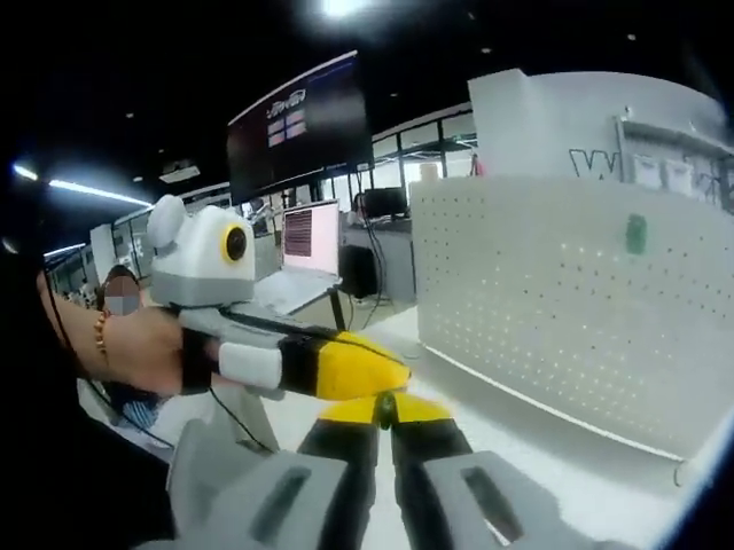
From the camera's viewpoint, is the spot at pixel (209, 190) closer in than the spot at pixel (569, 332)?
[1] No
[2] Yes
1
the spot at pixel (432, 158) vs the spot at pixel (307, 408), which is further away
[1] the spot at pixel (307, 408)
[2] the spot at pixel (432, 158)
2
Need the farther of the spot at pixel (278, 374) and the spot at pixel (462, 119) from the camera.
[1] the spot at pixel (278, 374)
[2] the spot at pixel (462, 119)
2
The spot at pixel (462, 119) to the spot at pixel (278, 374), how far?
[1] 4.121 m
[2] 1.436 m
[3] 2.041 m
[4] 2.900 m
1
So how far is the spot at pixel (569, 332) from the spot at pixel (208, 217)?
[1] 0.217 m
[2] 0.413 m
2
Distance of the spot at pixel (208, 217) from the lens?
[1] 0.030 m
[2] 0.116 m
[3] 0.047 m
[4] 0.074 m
2
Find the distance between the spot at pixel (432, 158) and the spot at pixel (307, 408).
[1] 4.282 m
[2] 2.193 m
1
